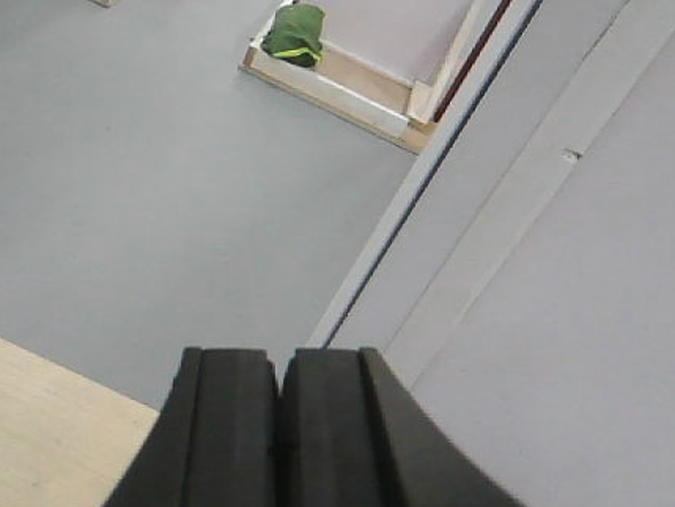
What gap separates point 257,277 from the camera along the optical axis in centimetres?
184.2

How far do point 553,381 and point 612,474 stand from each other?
8.4 cm

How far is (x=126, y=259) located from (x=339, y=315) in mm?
1272

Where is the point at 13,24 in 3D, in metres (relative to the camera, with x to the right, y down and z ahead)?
(-0.982, -0.694, 2.257)

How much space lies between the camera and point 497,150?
42.2 centimetres

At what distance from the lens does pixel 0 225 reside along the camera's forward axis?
160.4 centimetres

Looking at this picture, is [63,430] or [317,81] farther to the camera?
[317,81]

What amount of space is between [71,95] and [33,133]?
25.1cm

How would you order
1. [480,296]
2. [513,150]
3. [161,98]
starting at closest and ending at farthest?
[513,150] < [480,296] < [161,98]

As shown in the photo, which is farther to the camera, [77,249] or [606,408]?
[77,249]

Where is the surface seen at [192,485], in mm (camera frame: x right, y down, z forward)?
(-15, 24, 83)

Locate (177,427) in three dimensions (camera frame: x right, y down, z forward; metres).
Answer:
(-0.019, 0.020, 0.092)

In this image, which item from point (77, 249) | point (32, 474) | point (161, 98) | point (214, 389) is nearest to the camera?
point (214, 389)

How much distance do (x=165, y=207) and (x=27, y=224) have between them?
1.179 feet

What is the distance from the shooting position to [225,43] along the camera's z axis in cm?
279.1

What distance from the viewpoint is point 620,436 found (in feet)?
1.706

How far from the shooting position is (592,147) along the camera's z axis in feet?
1.382

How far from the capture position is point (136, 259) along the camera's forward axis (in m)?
1.710

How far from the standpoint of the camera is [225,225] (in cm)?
194.2

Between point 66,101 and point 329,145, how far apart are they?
854mm

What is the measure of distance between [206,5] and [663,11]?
2.838m

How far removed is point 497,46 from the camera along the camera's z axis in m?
0.424

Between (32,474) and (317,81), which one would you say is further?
(317,81)
